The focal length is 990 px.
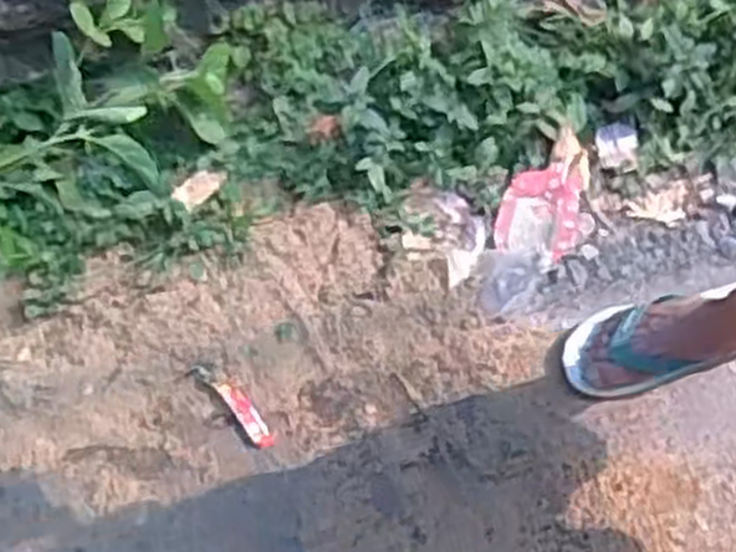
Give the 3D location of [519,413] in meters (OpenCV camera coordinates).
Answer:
(0.178, 0.162, 1.160)

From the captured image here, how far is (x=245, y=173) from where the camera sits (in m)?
1.359

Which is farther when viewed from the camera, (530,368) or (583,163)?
(583,163)

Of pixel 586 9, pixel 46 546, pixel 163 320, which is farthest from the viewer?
pixel 586 9

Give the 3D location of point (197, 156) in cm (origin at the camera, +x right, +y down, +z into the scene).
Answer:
(-23.3, -16.3, 135.7)

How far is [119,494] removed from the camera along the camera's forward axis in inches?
45.75

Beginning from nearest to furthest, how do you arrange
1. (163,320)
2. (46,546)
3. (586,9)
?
(46,546)
(163,320)
(586,9)

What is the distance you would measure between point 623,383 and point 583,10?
22.63 inches

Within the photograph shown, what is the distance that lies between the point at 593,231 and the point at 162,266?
573 mm

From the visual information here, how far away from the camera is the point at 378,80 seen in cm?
137.1

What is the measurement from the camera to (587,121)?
1359 mm

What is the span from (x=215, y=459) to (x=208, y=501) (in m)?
0.051

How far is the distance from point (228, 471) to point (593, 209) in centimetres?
59.0

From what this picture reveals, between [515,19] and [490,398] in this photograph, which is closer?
[490,398]

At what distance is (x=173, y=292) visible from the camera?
1.299 metres

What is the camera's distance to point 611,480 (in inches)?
43.76

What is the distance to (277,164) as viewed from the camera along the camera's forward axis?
1363 millimetres

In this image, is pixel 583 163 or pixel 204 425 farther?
pixel 583 163

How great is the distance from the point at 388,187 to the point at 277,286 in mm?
200

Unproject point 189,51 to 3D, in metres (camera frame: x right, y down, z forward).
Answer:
(-0.241, -0.304, 1.350)

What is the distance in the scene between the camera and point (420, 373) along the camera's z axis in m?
1.206

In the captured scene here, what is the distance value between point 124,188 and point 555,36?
0.629m

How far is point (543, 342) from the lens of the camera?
1.215 meters
